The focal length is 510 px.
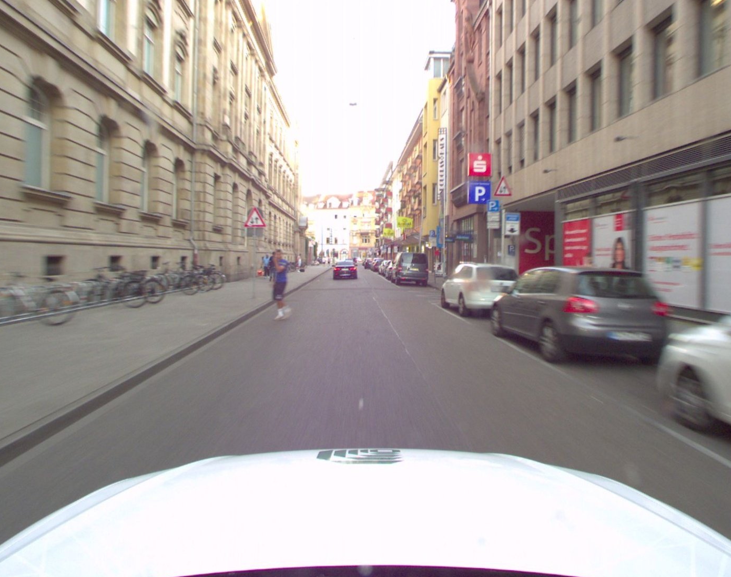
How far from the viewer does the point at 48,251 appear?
1213cm

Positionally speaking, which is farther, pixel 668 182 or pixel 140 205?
pixel 140 205

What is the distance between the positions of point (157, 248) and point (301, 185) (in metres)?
57.4

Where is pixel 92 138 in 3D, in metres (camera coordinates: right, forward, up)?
(-8.65, 15.55, 4.69)

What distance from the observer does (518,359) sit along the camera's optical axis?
791cm

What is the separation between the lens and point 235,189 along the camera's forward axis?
3031 cm

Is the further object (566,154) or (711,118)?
(566,154)

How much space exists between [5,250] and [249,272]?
21.9 metres

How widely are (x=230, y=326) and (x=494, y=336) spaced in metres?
5.66

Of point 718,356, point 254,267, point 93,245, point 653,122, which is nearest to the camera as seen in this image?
point 718,356

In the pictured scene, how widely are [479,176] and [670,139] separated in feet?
56.5

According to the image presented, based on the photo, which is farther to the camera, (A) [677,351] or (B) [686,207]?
(B) [686,207]

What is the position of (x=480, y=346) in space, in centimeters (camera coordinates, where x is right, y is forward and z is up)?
(194, 886, -96)

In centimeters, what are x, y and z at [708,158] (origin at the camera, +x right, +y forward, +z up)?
(735, 1106, 280)

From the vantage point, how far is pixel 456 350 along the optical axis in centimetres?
853

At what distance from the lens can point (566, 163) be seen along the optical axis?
1805 centimetres

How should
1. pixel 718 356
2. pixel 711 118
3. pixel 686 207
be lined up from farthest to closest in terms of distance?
pixel 686 207, pixel 711 118, pixel 718 356

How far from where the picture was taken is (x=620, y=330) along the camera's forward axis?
7332 millimetres

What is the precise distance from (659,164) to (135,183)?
639 inches

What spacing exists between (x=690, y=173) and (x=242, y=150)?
960 inches

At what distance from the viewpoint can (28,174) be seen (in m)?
12.4

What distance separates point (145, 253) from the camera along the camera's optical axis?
18133 millimetres

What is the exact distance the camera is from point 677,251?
12.3m
